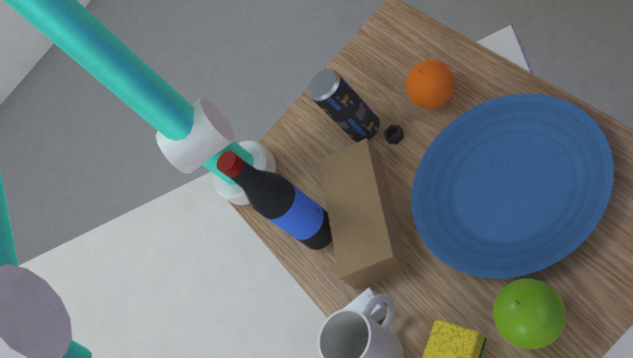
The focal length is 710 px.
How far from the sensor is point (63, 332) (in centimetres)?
54.0

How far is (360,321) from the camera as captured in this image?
0.91 m

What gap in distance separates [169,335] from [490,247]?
538mm

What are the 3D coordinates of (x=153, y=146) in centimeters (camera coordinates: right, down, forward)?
(-57.2, -11.4, 250.3)

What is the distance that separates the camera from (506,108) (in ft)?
3.19

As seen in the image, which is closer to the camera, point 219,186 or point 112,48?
point 112,48

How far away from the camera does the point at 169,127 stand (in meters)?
1.04

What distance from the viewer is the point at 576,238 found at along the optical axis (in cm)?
83.8

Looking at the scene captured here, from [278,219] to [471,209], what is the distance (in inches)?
10.19

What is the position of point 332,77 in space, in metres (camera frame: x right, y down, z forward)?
(0.023, -0.144, 1.009)

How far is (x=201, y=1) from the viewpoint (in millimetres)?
2755

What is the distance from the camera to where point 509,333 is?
789mm

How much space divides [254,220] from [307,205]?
182mm

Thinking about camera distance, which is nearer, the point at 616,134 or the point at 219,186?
the point at 616,134

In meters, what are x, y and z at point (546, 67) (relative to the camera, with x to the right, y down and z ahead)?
(0.579, -0.280, 1.793)

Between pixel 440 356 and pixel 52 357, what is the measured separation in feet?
1.59

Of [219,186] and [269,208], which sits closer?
[269,208]

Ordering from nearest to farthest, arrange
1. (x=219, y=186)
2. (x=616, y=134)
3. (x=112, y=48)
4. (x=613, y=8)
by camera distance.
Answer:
(x=616, y=134)
(x=112, y=48)
(x=219, y=186)
(x=613, y=8)

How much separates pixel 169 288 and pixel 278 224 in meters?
0.30

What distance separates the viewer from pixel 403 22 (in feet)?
3.85

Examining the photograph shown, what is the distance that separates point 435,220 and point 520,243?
120 millimetres

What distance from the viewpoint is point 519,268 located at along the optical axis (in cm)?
85.9

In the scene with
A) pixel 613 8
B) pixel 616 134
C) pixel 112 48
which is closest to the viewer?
pixel 616 134
